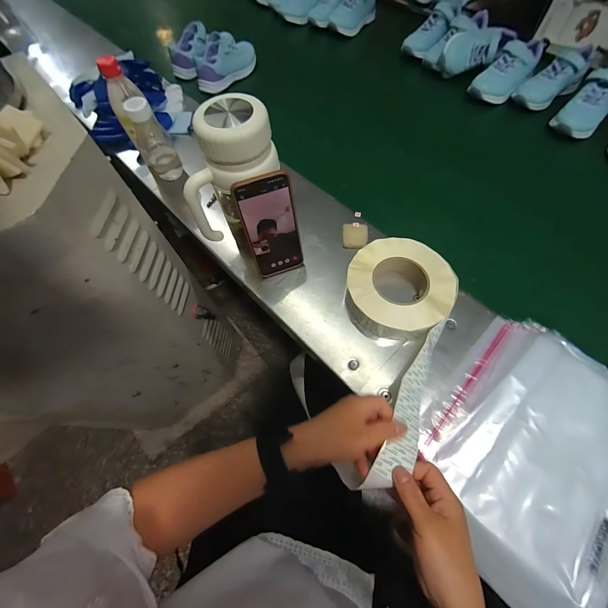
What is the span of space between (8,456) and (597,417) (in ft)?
5.491

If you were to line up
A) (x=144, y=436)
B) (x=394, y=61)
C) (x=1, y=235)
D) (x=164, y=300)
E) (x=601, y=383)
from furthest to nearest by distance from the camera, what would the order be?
(x=144, y=436), (x=394, y=61), (x=164, y=300), (x=601, y=383), (x=1, y=235)

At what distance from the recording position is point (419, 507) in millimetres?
268

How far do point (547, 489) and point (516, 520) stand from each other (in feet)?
0.180

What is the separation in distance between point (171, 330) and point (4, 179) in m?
0.375

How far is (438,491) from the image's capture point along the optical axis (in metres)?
0.282

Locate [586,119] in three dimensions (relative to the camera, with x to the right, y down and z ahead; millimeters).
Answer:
(610, -397, 603)

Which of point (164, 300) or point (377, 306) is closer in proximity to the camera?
point (377, 306)

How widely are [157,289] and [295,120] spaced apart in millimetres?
654

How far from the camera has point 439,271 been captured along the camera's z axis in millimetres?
406

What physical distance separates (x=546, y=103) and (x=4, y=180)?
1.031 m

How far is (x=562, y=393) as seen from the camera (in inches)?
14.07

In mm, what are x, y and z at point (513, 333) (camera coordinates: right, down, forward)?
(302, 42, 403)

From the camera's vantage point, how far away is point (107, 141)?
626mm

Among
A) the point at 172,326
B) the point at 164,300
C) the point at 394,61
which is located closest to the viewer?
the point at 164,300

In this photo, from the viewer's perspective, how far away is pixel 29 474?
1039 millimetres

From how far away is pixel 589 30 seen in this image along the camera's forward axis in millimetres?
700

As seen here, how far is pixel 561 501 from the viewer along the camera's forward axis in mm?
316

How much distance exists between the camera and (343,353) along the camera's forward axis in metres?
0.407

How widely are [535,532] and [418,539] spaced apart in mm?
159

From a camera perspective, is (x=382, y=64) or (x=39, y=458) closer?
(x=382, y=64)

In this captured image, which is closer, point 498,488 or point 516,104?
point 498,488

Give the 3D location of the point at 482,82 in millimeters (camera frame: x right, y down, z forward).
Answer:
(424, -525, 664)
